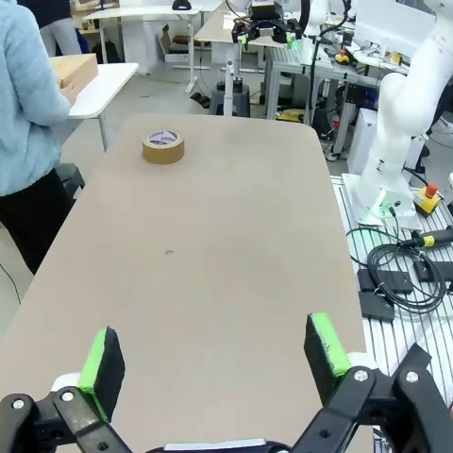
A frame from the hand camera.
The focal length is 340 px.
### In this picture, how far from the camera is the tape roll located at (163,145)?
Roughly 0.819 m.

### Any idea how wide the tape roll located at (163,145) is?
Roughly 0.105 m.

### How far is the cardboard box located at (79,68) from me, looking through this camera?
Roughly 1.181 m.

